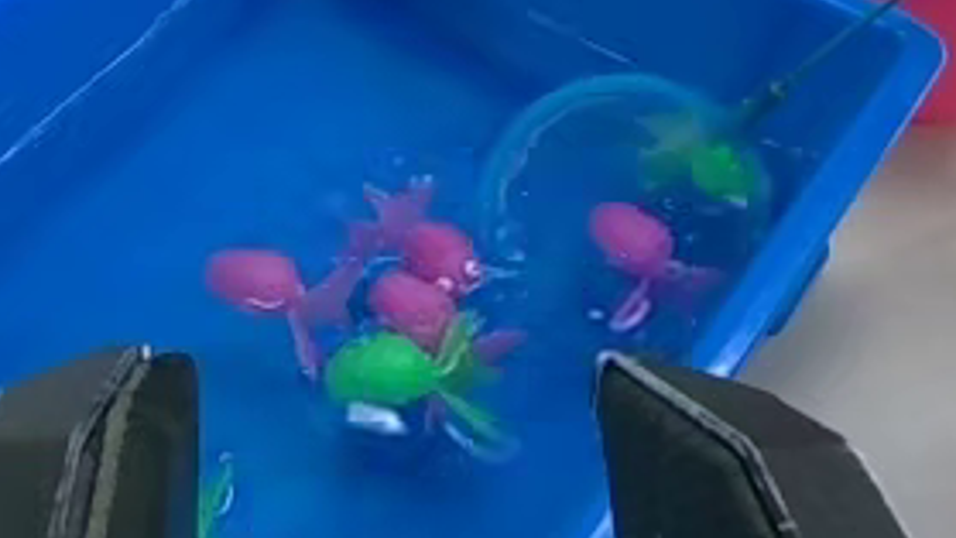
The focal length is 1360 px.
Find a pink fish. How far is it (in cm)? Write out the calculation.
Position in the image: (632, 241)
Edge pixels: (606, 204), (656, 289)
Size in the image = sqrt((656 - 606)^2 + (289 - 204)^2) = 99 px
Real size: about 2.7 cm
Depth = focal length * real size / size in the image = 1360 * 2.7 / 99 = 37.1 cm
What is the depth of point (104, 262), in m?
0.349
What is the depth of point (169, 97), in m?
0.384
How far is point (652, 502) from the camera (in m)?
0.088
